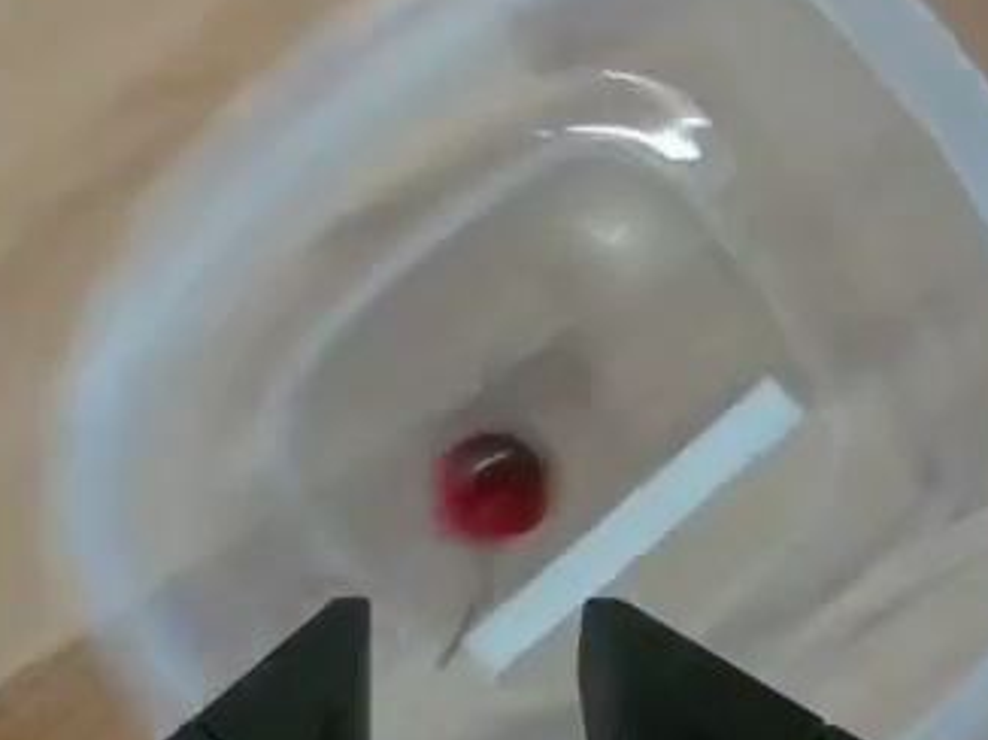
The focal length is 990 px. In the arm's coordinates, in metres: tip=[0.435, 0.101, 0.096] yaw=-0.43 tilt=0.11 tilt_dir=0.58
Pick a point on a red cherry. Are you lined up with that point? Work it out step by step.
Red cherry: pixel (495, 483)
Spot straight below the gripper: (424, 447)
Error right in the image ≈ 0.015 m
Error up in the image ≈ -0.006 m
Image right, in the arm's axes = (cos(yaw), sin(yaw)) = (cos(-0.43), sin(-0.43)) = (0.909, -0.417)
Image up, in the arm's axes = (-sin(yaw), cos(yaw)) = (0.417, 0.909)
Move = error right × image right + error up × image up = 0.015 × (0.909, -0.417) + (-0.006) × (0.417, 0.909) = (0.011, -0.012) m
Target = tip + move = (0.435, 0.101) + (0.011, -0.012) = (0.446, 0.089) m
Length of the move = √(0.011² + (-0.012)²) = 0.016 m
Lined up (within 0.02 m)? 0.016 < 0.02, so yes
